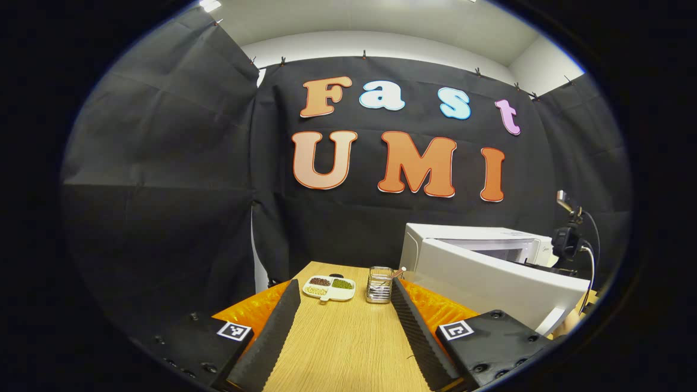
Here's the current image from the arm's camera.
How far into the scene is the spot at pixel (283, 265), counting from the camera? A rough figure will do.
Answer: 92 cm
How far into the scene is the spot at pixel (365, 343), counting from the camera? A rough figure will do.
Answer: 28 cm
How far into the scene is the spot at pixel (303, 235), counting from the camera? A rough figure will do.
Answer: 88 cm
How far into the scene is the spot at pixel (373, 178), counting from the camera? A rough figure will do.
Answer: 83 cm
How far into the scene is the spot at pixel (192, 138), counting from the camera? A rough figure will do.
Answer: 49 cm
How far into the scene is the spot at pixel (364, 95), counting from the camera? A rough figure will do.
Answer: 86 cm
